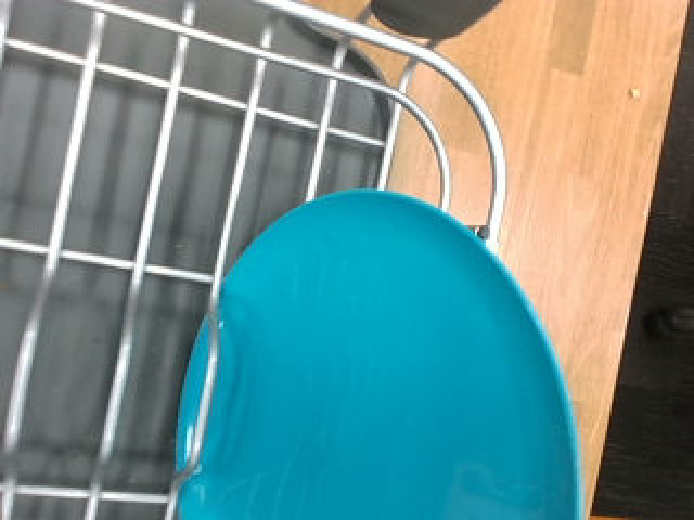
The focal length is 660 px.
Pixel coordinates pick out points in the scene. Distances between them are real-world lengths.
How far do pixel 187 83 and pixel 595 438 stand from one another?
305mm

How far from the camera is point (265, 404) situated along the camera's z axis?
258 millimetres

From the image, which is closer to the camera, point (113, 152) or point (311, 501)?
point (311, 501)

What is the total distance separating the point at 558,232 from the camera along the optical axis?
381mm

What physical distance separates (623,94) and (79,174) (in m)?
0.299

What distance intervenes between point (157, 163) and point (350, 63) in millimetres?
102

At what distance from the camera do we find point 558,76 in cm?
37.4

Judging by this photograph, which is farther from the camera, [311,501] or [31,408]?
[31,408]

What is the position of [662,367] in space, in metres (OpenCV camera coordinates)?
(0.600, 0.214, 1.317)

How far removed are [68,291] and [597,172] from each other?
288mm

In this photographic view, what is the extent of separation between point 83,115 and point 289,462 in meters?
0.149

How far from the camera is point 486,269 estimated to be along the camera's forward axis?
19.0 cm

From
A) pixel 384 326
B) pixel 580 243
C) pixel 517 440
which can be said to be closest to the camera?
pixel 517 440

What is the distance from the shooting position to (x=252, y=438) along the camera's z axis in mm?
260

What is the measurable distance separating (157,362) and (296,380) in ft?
0.232

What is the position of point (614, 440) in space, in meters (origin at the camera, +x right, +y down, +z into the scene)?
(0.495, 0.352, 1.290)

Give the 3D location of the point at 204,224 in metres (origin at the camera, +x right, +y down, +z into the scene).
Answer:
(-0.067, -0.015, 0.289)

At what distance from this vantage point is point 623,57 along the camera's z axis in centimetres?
38.7

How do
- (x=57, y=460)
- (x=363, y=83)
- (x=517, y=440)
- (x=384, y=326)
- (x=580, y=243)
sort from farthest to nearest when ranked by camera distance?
1. (x=580, y=243)
2. (x=57, y=460)
3. (x=363, y=83)
4. (x=384, y=326)
5. (x=517, y=440)

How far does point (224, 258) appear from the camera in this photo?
0.878 feet

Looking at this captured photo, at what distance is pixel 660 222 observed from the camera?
4.286ft

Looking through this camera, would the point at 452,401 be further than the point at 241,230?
No

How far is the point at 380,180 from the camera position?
0.942 ft
